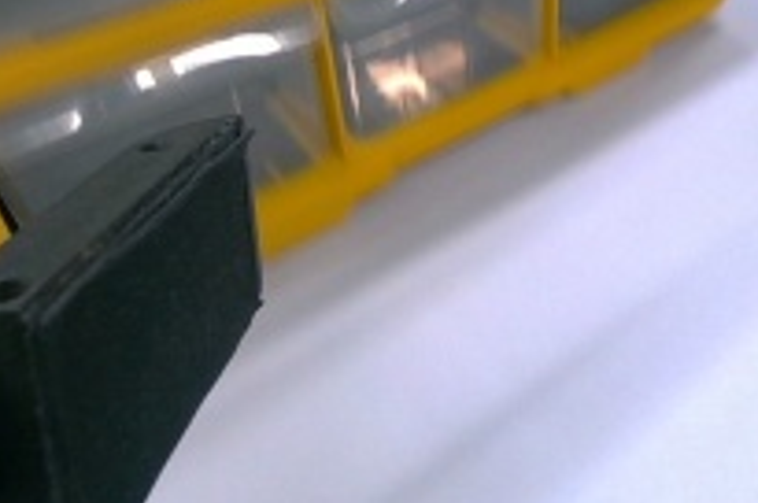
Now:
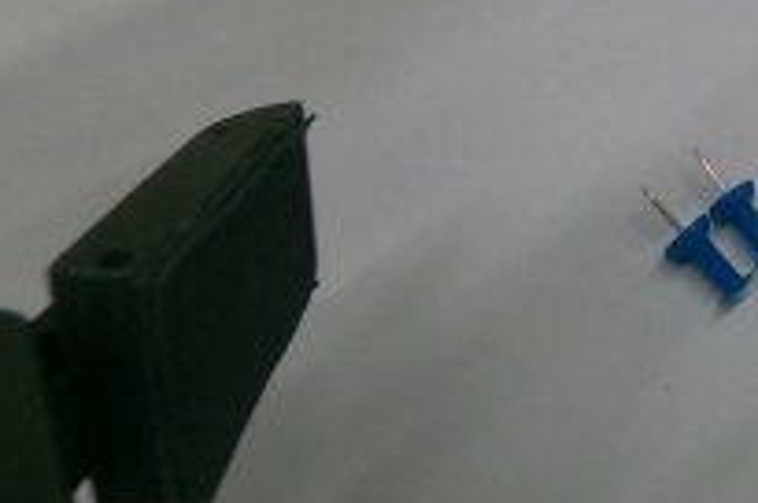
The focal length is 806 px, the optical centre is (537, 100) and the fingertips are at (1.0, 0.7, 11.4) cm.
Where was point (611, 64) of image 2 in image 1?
[739, 431]
